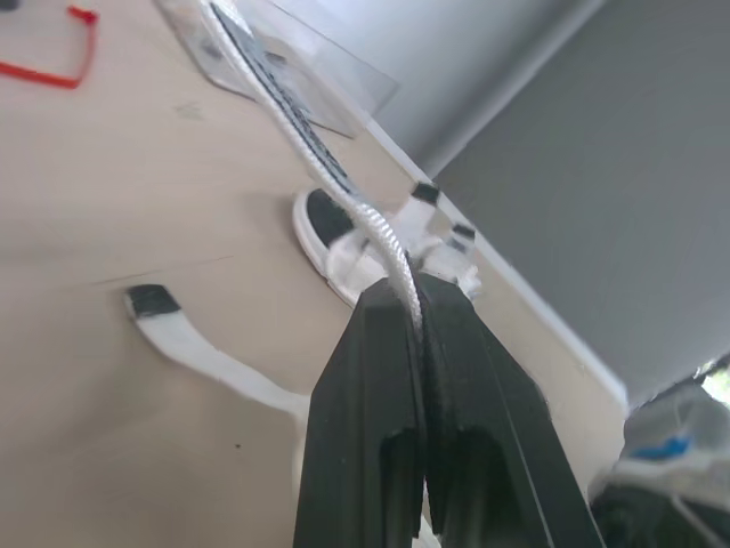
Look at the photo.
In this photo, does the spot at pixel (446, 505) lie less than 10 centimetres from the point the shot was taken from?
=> yes
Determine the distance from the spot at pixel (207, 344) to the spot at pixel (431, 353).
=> around 180 millimetres
